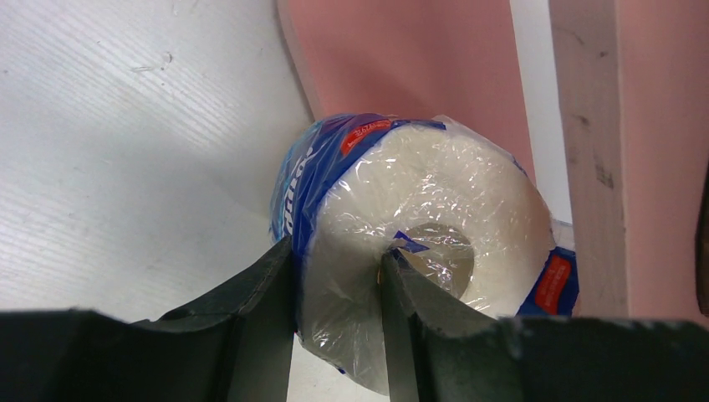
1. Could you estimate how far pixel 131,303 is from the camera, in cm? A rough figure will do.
22 cm.
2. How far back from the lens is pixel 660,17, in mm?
Looks like 81 mm.
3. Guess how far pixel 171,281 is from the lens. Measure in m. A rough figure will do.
About 0.23 m.
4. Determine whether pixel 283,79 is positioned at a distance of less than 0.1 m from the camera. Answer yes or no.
no
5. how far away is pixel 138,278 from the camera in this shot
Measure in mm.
Close to 218 mm.
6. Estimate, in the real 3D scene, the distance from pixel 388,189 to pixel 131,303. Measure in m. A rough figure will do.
Approximately 0.19 m.
